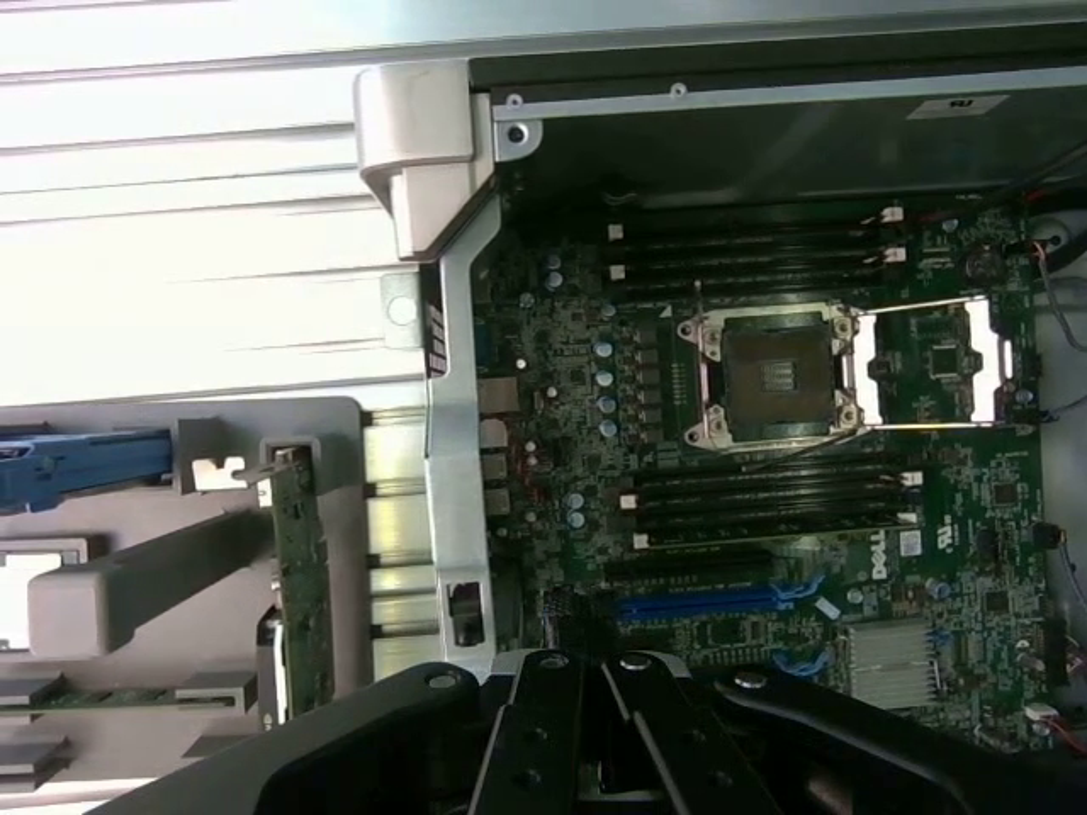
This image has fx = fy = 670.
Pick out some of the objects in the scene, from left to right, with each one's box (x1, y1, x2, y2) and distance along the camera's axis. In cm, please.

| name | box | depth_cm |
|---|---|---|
| green computer motherboard | [474, 200, 1065, 750] | 35.1 |
| blue plastic clip | [771, 649, 831, 677] | 35.0 |

